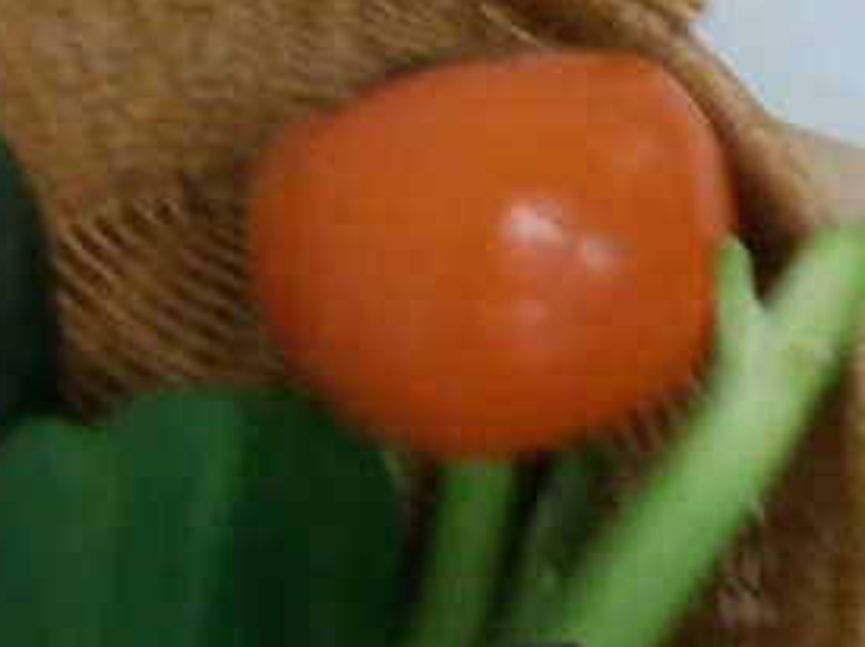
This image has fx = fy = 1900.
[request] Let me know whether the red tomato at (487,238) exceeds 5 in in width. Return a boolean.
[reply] False
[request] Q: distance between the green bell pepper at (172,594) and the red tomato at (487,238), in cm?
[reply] About 7.6 cm
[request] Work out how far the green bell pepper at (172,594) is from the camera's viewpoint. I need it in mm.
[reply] About 306 mm
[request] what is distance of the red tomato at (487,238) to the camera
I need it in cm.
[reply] About 30.3 cm
